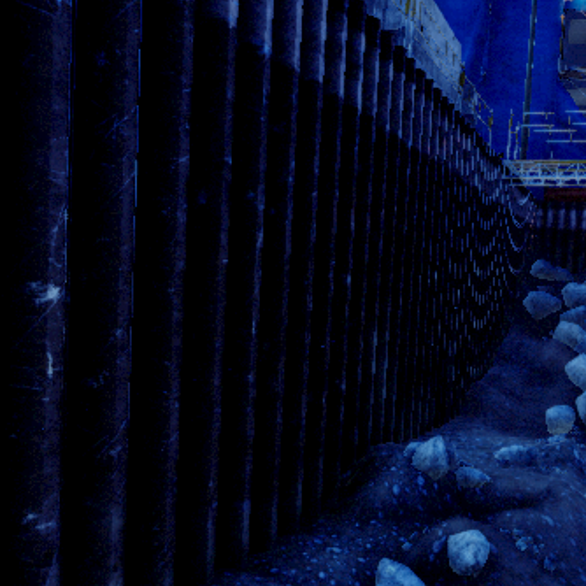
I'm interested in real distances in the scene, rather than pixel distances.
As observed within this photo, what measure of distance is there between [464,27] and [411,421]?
3006 centimetres

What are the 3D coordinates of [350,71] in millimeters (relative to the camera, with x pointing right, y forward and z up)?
(705, 6480, 2588)

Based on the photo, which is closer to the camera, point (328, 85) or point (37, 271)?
point (37, 271)

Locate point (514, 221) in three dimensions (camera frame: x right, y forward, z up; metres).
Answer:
(7.82, 18.71, 2.49)

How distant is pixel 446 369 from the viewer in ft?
38.1

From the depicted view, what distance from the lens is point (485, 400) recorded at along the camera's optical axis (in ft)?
44.1

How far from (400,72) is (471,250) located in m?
6.00

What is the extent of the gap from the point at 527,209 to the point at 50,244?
21.6 m

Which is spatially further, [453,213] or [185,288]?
[453,213]

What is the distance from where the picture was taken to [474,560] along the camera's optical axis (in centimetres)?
526

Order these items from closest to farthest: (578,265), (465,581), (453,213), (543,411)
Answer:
1. (465,581)
2. (453,213)
3. (543,411)
4. (578,265)

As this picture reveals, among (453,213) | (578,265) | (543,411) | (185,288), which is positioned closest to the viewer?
(185,288)

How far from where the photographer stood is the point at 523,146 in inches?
997

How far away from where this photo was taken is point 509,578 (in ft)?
17.6

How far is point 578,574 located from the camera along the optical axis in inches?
232

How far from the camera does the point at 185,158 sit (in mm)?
4087

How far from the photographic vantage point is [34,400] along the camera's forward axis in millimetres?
3274

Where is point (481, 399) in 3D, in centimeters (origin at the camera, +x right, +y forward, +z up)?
(477, 1353, -264)

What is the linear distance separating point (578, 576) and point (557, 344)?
43.6ft

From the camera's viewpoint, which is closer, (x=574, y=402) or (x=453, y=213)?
(x=453, y=213)

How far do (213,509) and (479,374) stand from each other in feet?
39.3

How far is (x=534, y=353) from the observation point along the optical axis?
58.1 feet

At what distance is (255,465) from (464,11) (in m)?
34.0
